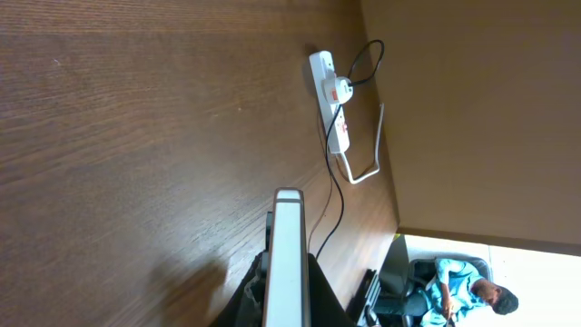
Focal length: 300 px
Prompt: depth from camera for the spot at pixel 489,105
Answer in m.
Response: 0.787 m

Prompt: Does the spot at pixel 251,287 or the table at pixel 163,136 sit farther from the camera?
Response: The table at pixel 163,136

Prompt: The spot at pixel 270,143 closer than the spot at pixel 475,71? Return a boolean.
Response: True

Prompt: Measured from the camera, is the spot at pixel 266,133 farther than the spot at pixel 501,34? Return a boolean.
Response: False

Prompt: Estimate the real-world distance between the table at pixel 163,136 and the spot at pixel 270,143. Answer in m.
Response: 0.180 m

